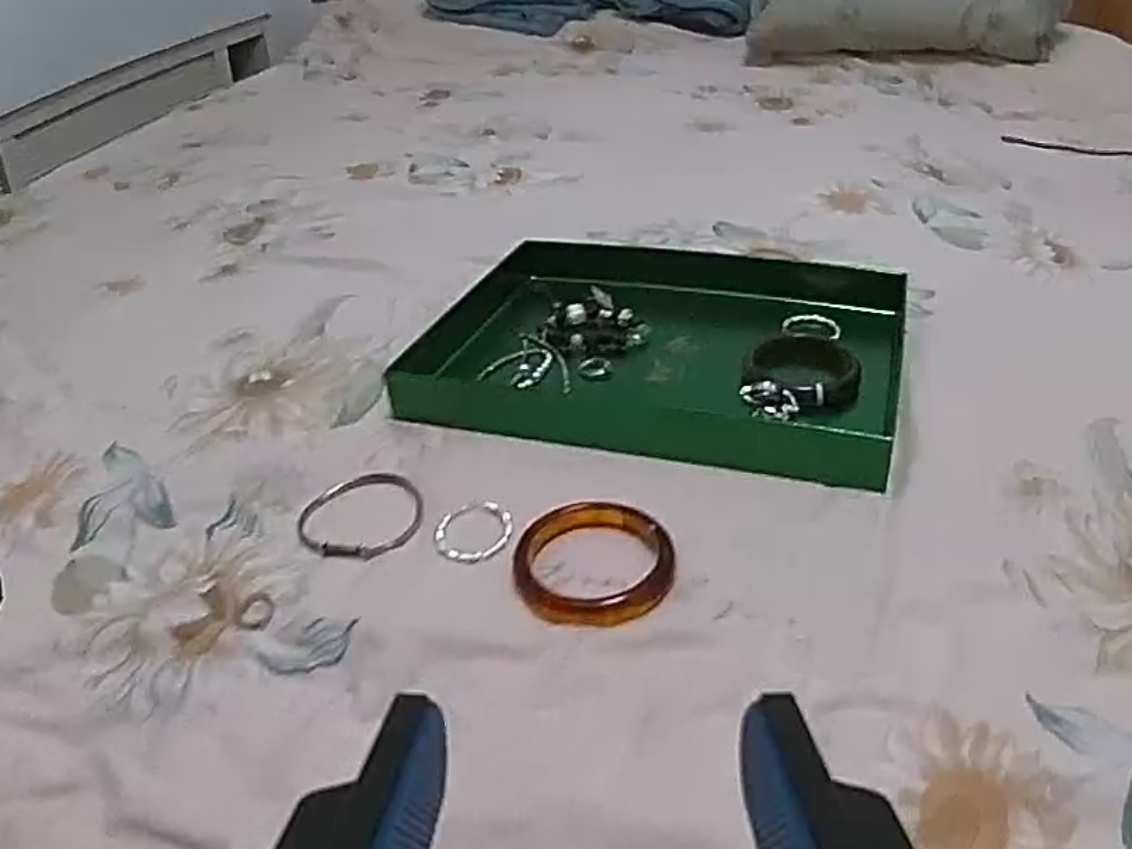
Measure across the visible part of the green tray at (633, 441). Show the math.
Physical size ≈ 31.1 cm
Edge pixels: (438, 318), (901, 384)
Apparent size = sqrt((901 - 438)^2 + (384 - 318)^2) = 468 px
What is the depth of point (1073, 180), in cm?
86.2
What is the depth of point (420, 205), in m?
0.840
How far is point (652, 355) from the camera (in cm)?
56.5
